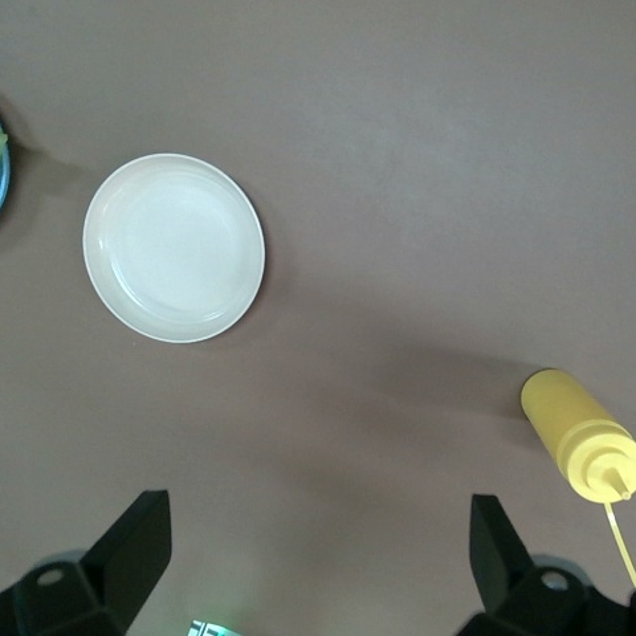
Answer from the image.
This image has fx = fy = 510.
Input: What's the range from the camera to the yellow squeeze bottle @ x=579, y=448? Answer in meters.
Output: 0.402 meters.
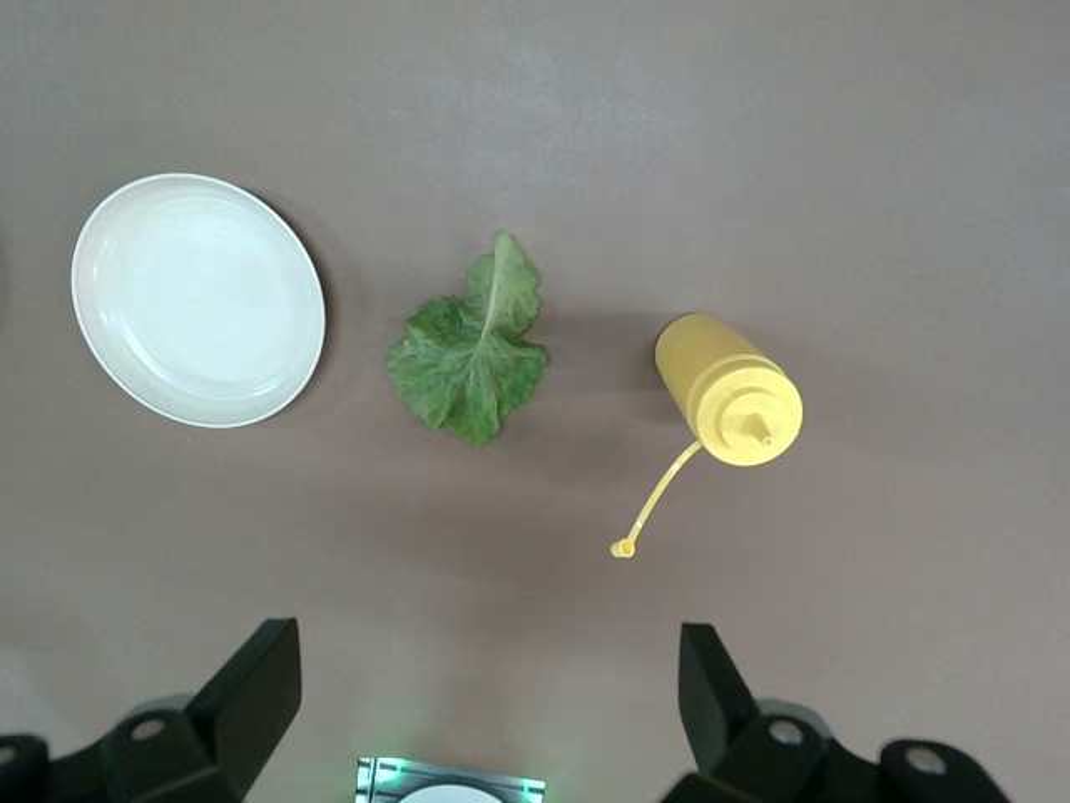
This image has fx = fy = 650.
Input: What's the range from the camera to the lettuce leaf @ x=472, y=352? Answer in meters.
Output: 0.514 meters.
